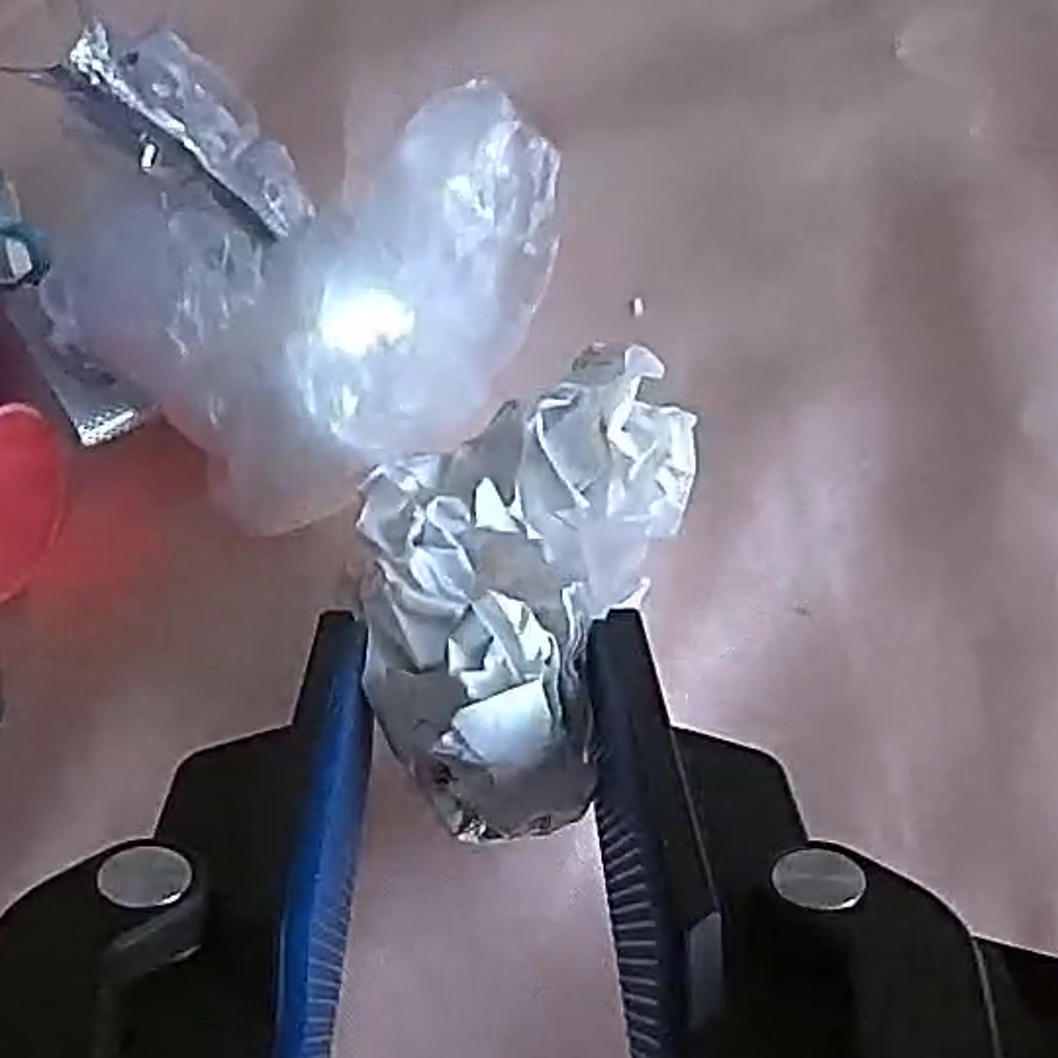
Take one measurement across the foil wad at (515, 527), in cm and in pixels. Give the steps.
Physical size ≈ 4.4 cm
Opposite edges: (429, 795), (564, 376)
Apparent size = √((564 - 429)² + (795 - 376)²) = 440 px
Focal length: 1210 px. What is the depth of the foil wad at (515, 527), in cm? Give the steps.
Distance = focal length × physical size / apparent size = 1210 × 4.4 / 440 = 12.1 cm
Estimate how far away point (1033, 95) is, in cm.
17.9
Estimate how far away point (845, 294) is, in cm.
16.5
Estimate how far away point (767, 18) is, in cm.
20.3
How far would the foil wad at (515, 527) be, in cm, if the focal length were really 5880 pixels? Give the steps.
Distance = focal length × physical size / apparent size = 5880 × 4.4 / 440 = 58.8 cm
